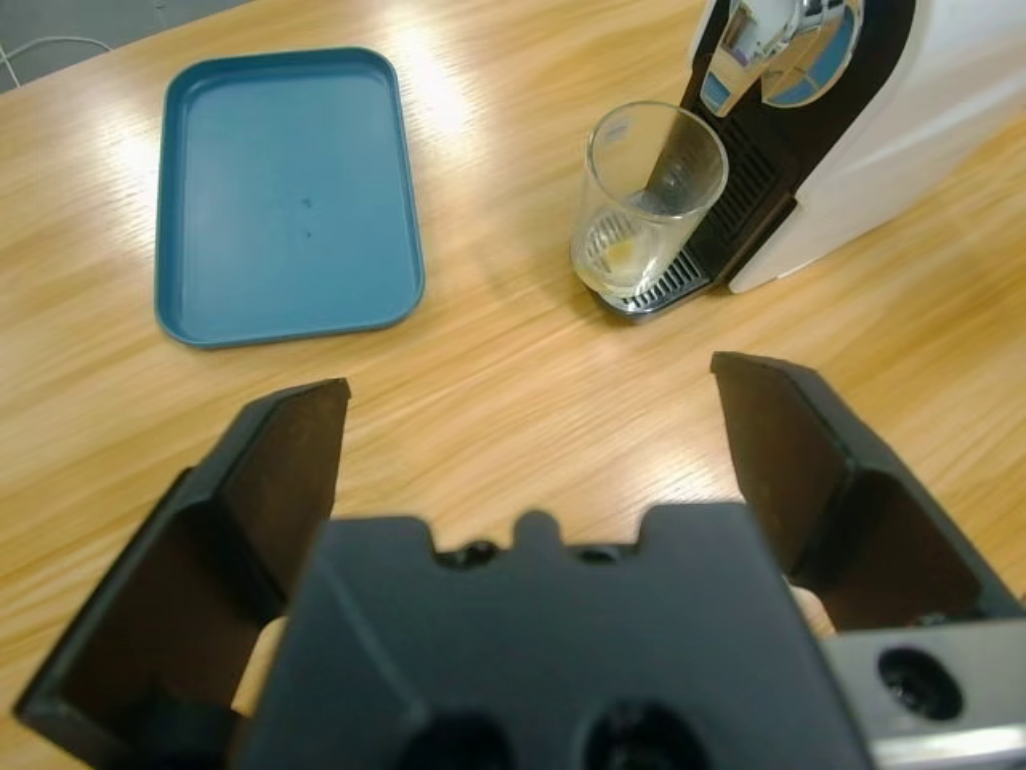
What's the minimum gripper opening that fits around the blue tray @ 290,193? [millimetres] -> The estimated width of the blue tray @ 290,193 is 170 millimetres.
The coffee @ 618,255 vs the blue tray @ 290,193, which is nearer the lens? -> The coffee @ 618,255 and the blue tray @ 290,193 differ in depth, and the closer of them is the coffee.
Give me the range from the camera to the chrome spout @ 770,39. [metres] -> Measured from the camera, the chrome spout @ 770,39 is 0.179 metres away.
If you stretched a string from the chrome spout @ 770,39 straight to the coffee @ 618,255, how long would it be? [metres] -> Between the chrome spout @ 770,39 and the coffee @ 618,255, the distance is 0.110 metres.
